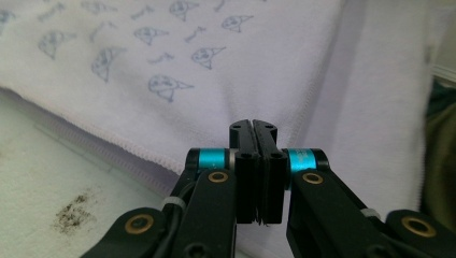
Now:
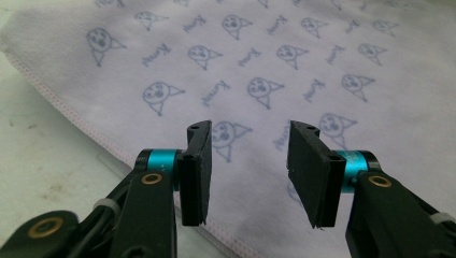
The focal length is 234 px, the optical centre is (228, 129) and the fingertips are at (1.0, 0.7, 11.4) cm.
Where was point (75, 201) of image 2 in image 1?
[15, 163]
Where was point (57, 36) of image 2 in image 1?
out of view
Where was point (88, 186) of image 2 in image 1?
[26, 150]
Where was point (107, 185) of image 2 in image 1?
[43, 147]
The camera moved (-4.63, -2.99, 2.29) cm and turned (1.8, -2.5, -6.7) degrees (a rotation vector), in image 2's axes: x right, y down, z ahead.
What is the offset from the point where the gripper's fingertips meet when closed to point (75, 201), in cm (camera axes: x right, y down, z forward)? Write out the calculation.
Same point in image 1: (15, 163)
Lens distortion: small
With the camera's turn undone = (15, 163) rotated by (-1.8, 2.5, 6.7) degrees = (29, 145)
Parallax in y = 145 - 201 = -56 px
Pixels from centre = 145 - 129 = 16 px
Depth = (focal length * move down - pixels from centre * move ahead) / parallax = (234 * (-2.99) - 16 * 2.29) / (-56) = (-699.66 - 36.64) / (-56) = -736.3 / (-56) = 13.1 cm
Right of the camera = (x - centre x) * depth / focal length = (75 - 228) * 13.1 / 234 = -8.6 cm
Down from the camera = (y - centre y) * depth / focal length = (201 - 129) * 13.1 / 234 = 4.0 cm
Offset = (right, down, depth) - fingertips = (-8.6, 4.0, 13.1) - (1.0, 0.7, 11.4) = (-9.6, 3.3, 1.7) cm
If I closed now, would that point be between the fingertips? no
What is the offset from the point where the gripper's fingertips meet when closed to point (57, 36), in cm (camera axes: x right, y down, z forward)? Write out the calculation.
Same point in image 1: out of view, so can't triangulate
Depth by eye ~ 17.7 cm
Right of the camera ~ -13.1 cm
Down from the camera ~ -7.1 cm
Offset = (right, down, depth) - fingertips = (-13.1, -7.1, 17.7) - (1.0, 0.7, 11.4) = (-14.1, -7.8, 6.3) cm
If I closed now, would that point be between the fingertips? no
